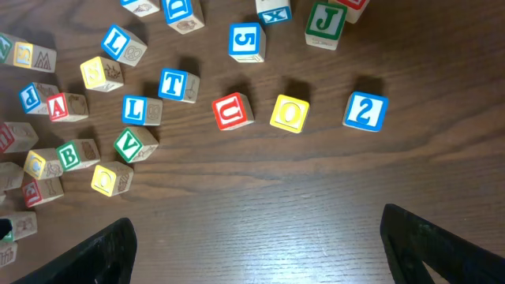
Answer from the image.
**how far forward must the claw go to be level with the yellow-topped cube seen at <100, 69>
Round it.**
22 centimetres

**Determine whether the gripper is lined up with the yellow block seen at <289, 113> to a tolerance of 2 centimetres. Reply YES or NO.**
NO

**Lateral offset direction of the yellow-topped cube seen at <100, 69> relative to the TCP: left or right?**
left

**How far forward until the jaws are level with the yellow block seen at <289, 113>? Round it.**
15 centimetres

